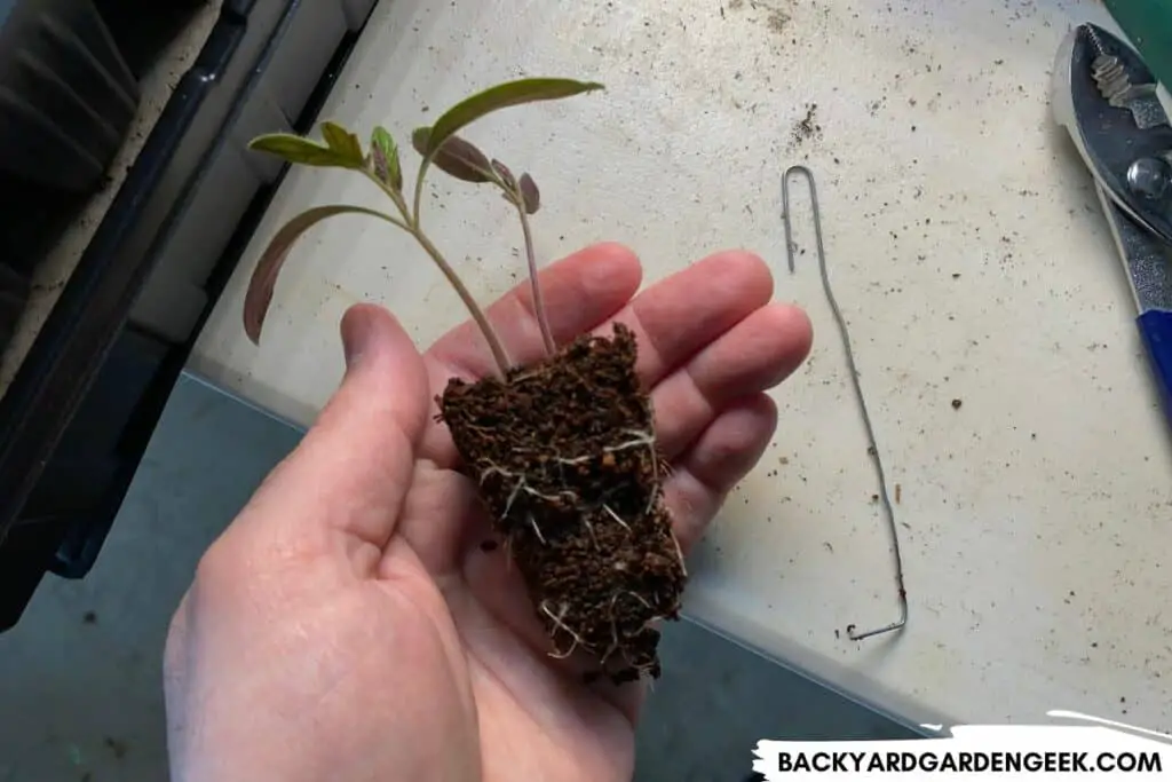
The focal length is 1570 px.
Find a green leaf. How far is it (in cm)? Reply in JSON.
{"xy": [501, 102], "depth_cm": 33.9}
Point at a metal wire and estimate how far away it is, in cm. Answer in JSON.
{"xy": [856, 384], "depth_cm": 45.2}
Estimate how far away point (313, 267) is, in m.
0.46
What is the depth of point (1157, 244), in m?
0.45
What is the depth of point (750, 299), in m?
0.41
